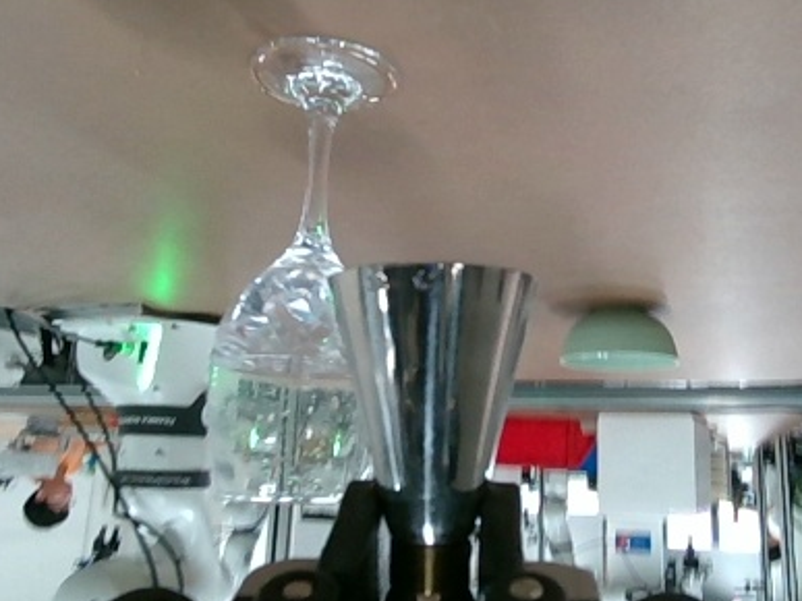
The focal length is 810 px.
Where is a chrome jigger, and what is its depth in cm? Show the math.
Location: (430, 330)
Edges: (432, 264), (432, 546)
Span in the image = 546 - 264 = 282 px
Physical span ~ 4.8 cm
Depth = focal length * physical span / span in the image = 810 * 4.8 / 282 = 13.8 cm
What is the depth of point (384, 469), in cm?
14.2
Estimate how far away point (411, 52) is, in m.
0.362
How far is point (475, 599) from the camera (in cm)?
14.1
